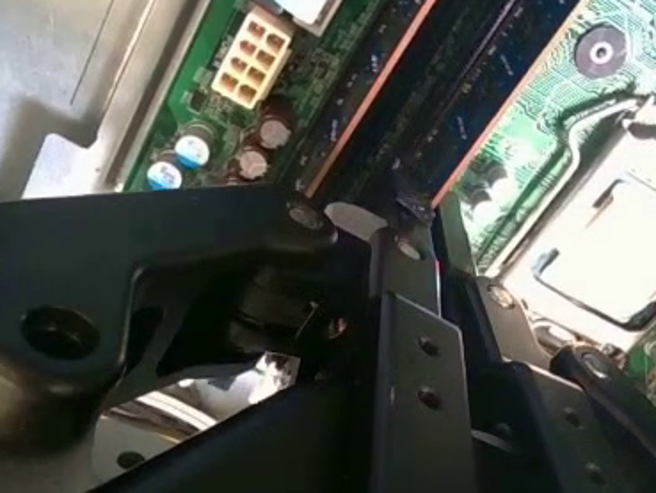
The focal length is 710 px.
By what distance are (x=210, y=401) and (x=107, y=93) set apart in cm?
9.7

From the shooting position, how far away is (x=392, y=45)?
132 millimetres

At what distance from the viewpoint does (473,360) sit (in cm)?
10.9

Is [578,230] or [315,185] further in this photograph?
[578,230]

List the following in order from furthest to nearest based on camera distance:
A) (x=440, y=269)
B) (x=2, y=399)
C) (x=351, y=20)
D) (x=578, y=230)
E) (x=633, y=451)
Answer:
(x=578, y=230), (x=351, y=20), (x=440, y=269), (x=633, y=451), (x=2, y=399)

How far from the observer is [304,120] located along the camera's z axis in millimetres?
160

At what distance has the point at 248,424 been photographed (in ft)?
0.25

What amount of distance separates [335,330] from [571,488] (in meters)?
0.04

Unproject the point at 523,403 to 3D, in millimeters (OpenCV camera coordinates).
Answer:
(26, 21, 91)

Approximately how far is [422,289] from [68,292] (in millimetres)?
55

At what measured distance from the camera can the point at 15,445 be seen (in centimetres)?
6.8

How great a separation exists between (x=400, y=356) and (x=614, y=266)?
0.11 meters

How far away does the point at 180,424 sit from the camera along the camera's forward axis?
0.22 metres

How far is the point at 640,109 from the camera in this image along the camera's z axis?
0.16m

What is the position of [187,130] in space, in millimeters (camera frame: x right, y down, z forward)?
(-32, -27, 165)

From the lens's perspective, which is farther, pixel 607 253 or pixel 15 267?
pixel 607 253

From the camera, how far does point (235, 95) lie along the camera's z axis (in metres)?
0.15

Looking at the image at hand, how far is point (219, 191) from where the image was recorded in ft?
0.35

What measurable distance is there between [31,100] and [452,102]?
0.11 metres

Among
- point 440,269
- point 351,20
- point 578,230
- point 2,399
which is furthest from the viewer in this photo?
point 578,230

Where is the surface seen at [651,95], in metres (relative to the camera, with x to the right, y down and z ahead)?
(0.075, -0.035, 0.158)

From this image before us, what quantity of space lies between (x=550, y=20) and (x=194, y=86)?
0.08 m

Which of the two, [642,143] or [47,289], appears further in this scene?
[642,143]
